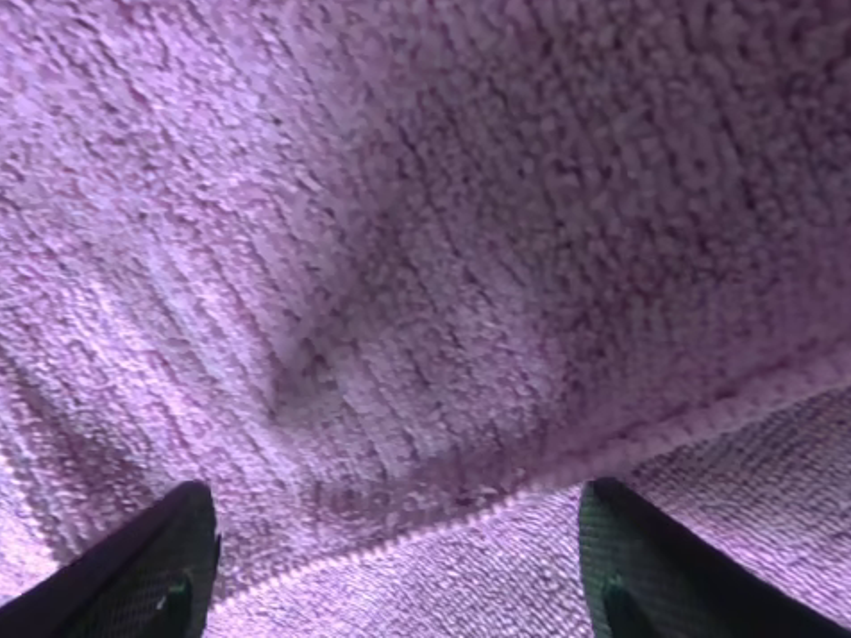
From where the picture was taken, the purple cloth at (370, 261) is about 0.10 metres away.
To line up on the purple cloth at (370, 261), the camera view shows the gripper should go up.
